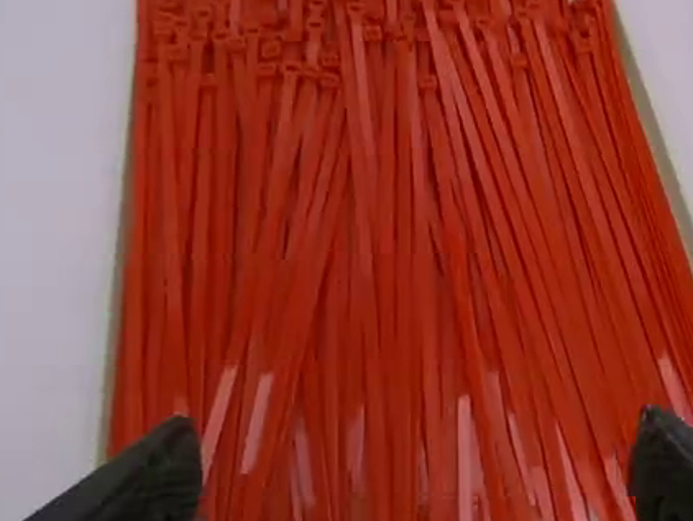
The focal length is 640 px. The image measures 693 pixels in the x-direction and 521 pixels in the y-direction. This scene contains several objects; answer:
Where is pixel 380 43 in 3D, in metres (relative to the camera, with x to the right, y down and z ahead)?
(0.017, -0.111, 0.321)

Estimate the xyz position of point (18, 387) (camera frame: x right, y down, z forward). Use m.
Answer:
(-0.130, 0.050, 0.273)

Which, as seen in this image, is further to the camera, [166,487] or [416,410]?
[416,410]

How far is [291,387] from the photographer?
263 mm

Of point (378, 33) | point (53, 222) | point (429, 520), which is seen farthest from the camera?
point (378, 33)

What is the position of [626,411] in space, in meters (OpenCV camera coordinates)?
(0.113, 0.061, 0.253)

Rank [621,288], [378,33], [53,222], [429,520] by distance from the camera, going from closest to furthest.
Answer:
[429,520] < [621,288] < [53,222] < [378,33]

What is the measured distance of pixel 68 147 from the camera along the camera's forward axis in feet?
1.042

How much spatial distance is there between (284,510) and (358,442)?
0.117 feet

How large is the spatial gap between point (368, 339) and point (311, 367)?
2.6cm

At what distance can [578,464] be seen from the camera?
245 millimetres

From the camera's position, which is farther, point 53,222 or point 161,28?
point 161,28

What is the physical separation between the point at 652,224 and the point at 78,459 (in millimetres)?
263

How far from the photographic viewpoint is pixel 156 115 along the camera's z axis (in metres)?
0.315

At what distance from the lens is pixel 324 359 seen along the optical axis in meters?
0.269

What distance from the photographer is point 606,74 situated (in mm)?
320

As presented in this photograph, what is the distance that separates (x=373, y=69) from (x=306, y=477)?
0.193 meters

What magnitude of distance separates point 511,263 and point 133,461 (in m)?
0.220

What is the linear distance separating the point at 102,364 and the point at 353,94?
16.3cm

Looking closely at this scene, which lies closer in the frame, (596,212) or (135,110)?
(596,212)

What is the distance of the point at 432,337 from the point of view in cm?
26.6

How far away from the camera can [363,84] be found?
310 millimetres

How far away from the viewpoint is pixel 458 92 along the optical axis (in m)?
0.310
